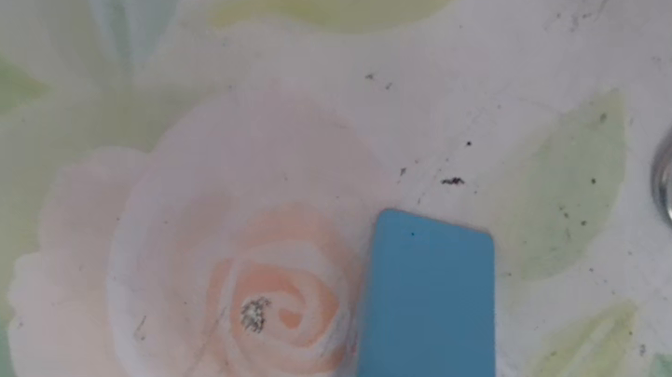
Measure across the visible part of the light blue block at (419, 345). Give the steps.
Real size ≈ 2.9 cm
Endpoints: (357, 330), (495, 364)
Size in pixels = √((495 - 357)² + (364 - 330)²) = 142 px
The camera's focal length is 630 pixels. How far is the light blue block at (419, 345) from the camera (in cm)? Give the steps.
Distance from the camera = focal length × real size / size in pixels = 630 × 2.9 / 142 = 12.9 cm
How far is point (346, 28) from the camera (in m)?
0.14
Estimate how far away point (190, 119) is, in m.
0.14
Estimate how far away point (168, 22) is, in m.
0.14
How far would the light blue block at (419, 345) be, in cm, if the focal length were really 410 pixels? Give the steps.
Distance from the camera = focal length × real size / size in pixels = 410 × 2.9 / 142 = 8.4 cm
